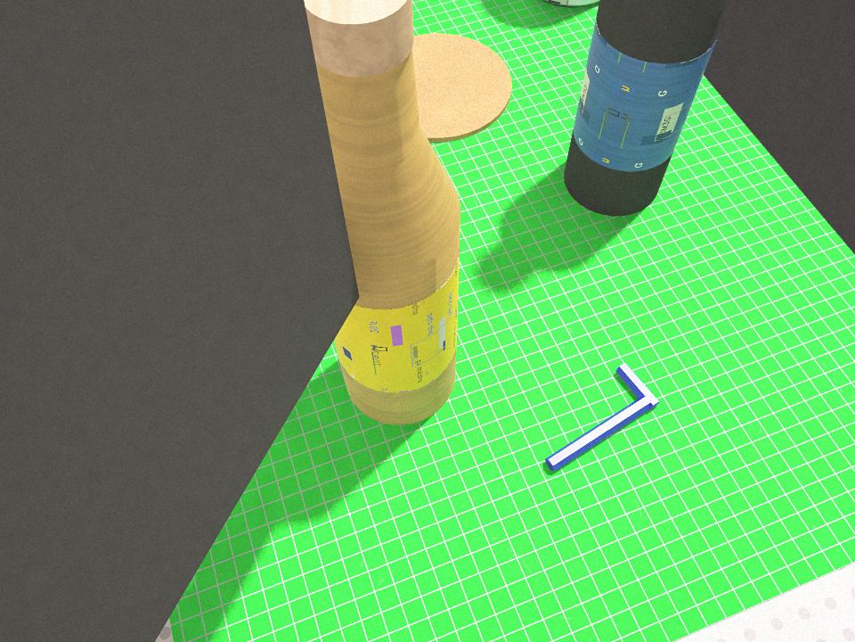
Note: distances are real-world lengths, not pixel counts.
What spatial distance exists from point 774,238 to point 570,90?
0.556 ft

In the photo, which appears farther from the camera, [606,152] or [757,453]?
[606,152]

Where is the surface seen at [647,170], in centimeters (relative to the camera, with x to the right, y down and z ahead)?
(12.5, -8.6, 41.2)

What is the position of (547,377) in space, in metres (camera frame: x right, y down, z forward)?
(0.065, 0.031, 0.390)

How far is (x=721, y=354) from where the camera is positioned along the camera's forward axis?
39.5 centimetres

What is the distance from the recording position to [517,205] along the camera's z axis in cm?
45.1

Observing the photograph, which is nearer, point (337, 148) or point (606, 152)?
point (337, 148)

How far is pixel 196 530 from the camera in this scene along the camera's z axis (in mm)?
212

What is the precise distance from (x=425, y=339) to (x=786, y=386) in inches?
8.21

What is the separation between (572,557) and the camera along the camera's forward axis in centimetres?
34.2

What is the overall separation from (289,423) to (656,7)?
26.7 centimetres

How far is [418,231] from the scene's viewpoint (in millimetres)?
252

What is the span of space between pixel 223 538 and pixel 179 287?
0.226 meters

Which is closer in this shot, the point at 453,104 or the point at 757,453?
the point at 757,453

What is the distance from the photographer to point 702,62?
13.99 inches

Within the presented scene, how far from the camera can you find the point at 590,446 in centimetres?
36.5

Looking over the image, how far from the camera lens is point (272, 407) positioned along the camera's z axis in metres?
0.232
